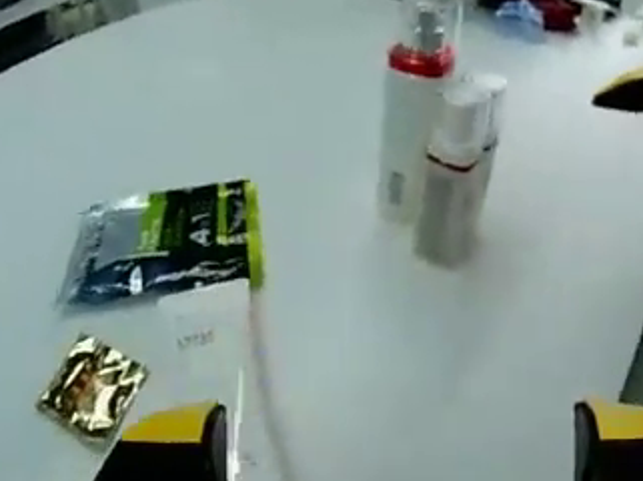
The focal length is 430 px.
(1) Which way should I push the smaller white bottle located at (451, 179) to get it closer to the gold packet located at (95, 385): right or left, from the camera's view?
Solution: left
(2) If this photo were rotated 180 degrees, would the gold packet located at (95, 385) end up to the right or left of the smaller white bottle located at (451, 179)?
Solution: right
